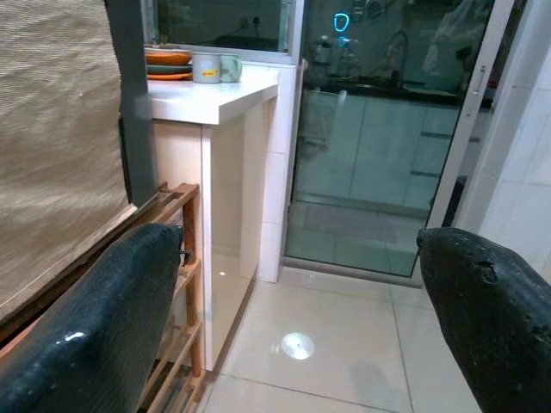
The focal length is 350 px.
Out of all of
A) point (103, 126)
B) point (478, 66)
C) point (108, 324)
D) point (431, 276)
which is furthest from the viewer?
point (478, 66)

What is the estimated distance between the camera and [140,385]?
7.1 cm

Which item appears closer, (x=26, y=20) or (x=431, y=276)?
(x=431, y=276)

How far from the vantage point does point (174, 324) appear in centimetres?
76.0

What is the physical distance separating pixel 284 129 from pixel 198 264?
1.839ft

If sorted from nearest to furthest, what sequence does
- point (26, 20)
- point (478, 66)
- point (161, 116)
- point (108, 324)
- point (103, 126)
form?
1. point (108, 324)
2. point (26, 20)
3. point (103, 126)
4. point (161, 116)
5. point (478, 66)

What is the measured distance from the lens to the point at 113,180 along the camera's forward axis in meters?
0.451

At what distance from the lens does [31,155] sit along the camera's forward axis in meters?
0.322

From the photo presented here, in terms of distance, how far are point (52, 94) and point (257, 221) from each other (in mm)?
894

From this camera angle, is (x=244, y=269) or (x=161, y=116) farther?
(x=244, y=269)

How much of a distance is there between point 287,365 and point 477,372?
1.037m

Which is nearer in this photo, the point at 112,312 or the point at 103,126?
the point at 112,312

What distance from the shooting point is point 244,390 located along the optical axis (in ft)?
3.086

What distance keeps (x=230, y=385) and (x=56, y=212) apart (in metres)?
0.772

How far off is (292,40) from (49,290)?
1011 mm

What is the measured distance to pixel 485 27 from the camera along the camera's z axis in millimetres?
1061

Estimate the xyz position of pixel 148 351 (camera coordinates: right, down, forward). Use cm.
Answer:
(-2.8, 3.2, 7.4)

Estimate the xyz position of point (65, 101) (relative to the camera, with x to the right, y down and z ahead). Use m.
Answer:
(-0.213, -0.102, 0.350)

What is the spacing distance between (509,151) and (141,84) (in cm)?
102.1

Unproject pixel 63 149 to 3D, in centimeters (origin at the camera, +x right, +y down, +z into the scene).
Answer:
(-22.0, -5.5, 35.7)

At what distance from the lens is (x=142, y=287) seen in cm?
7.3

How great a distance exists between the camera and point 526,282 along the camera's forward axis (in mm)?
65

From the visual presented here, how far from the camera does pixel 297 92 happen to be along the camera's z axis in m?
1.137
